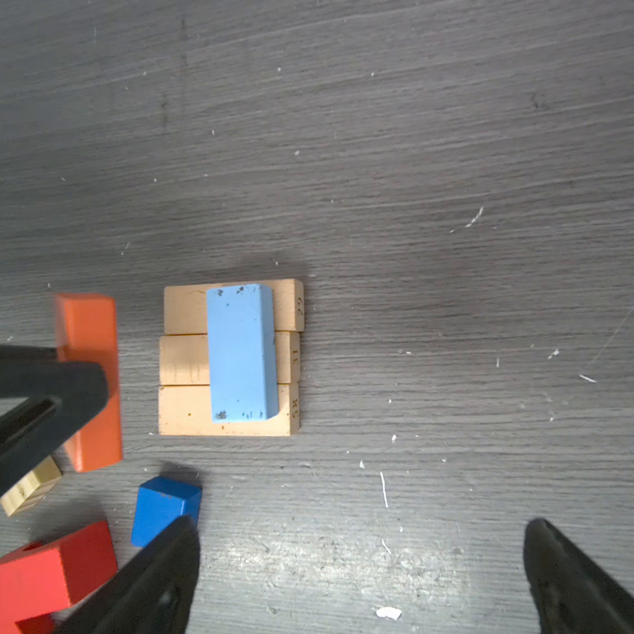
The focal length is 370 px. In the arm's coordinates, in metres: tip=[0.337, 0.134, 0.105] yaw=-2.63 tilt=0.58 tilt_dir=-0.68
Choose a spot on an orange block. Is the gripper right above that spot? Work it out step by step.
Orange block: at (86, 312)
Going straight down, the gripper lands at: (407, 445)
Offset right in the picture ≈ -0.103 m
Offset up in the picture ≈ 0.058 m
Picture right, in the arm's axes = (cos(yaw), sin(yaw)) = (cos(-2.63), sin(-2.63)) = (-0.872, -0.490)
Picture up, in the arm's axes = (-sin(yaw), cos(yaw)) = (0.490, -0.872)
Move = offset right · picture right + offset up · picture up = -0.103 · (-0.872, -0.490) + 0.058 · (0.490, -0.872) = (0.118, 0.000) m
New position = tip + move = (0.337, 0.134) + (0.118, 0.000) = (0.455, 0.134) m
Distance to move = √(0.118² + 0.000²) = 0.118 m
Lined up (within 0.02 m)? 0.118 ≥ 0.02, so no
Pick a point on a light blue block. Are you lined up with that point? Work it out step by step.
Light blue block: at (241, 332)
Going straight down, the gripper lands at: (407, 445)
Offset right in the picture ≈ -0.074 m
Offset up in the picture ≈ 0.053 m
Picture right, in the arm's axes = (cos(yaw), sin(yaw)) = (cos(-2.63), sin(-2.63)) = (-0.872, -0.490)
Picture up, in the arm's axes = (-sin(yaw), cos(yaw)) = (0.490, -0.872)
Move = offset right · picture right + offset up · picture up = -0.074 · (-0.872, -0.490) + 0.053 · (0.490, -0.872) = (0.090, -0.010) m
New position = tip + move = (0.337, 0.134) + (0.090, -0.010) = (0.427, 0.124) m
Distance to move = √(0.090² + (-0.010)²) = 0.091 m
Lined up (within 0.02 m)? 0.091 ≥ 0.02, so no
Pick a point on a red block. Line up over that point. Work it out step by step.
Red block: at (32, 583)
Going straight down, the gripper lands at: (407, 445)
Offset right in the picture ≈ -0.198 m
Offset up in the picture ≈ -0.070 m
Picture right, in the arm's axes = (cos(yaw), sin(yaw)) = (cos(-2.63), sin(-2.63)) = (-0.872, -0.490)
Picture up, in the arm's axes = (-sin(yaw), cos(yaw)) = (0.490, -0.872)
Move = offset right · picture right + offset up · picture up = -0.198 · (-0.872, -0.490) + (-0.070) · (0.490, -0.872) = (0.138, 0.158) m
New position = tip + move = (0.337, 0.134) + (0.138, 0.158) = (0.475, 0.292) m
Distance to move = √(0.138² + 0.158²) = 0.210 m
Lined up before moving (within 0.02 m)? 0.210 ≥ 0.02, so no
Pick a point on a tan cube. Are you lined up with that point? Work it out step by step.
Tan cube: at (183, 400)
Going straight down, the gripper lands at: (407, 445)
Offset right in the picture ≈ -0.117 m
Offset up in the picture ≈ 0.020 m
Picture right, in the arm's axes = (cos(yaw), sin(yaw)) = (cos(-2.63), sin(-2.63)) = (-0.872, -0.490)
Picture up, in the arm's axes = (-sin(yaw), cos(yaw)) = (0.490, -0.872)
Move = offset right · picture right + offset up · picture up = -0.117 · (-0.872, -0.490) + 0.020 · (0.490, -0.872) = (0.112, 0.040) m
New position = tip + move = (0.337, 0.134) + (0.112, 0.040) = (0.449, 0.174) m
Distance to move = √(0.112² + 0.040²) = 0.119 m
Lined up (within 0.02 m)? 0.119 ≥ 0.02, so no
